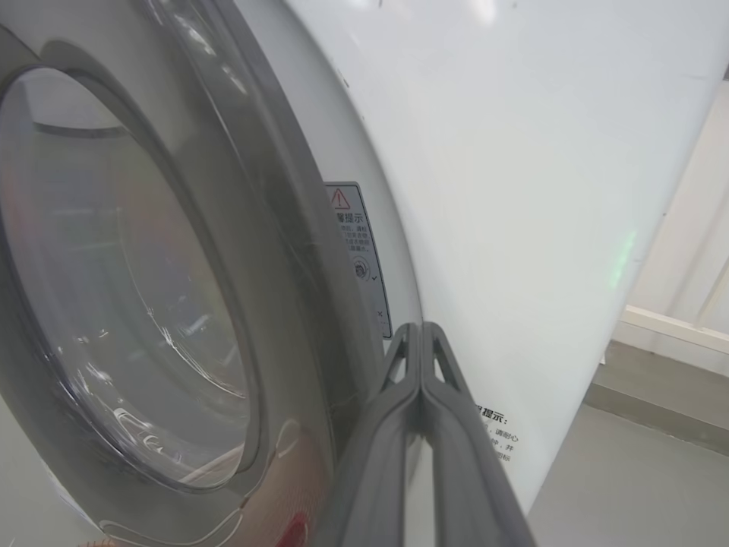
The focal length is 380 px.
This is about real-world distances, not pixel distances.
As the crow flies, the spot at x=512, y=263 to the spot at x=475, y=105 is 5.4 cm.
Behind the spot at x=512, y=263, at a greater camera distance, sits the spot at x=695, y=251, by 63.0 cm.
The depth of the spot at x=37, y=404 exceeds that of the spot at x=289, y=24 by 20.1 cm.
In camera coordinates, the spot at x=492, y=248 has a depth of 13.0 cm.
